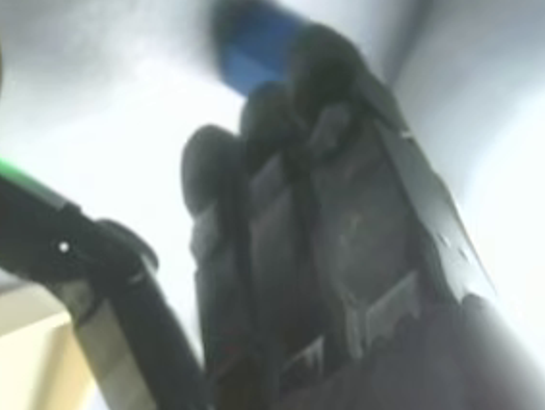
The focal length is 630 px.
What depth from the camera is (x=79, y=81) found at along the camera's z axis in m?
0.175

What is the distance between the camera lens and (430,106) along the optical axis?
358 mm

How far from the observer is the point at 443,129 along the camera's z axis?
1.174 ft

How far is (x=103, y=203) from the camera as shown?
0.209 metres

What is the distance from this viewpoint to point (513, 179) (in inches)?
13.64

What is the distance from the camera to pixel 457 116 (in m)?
0.352

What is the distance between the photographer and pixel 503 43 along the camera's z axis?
324 millimetres

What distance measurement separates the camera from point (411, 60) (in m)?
0.357
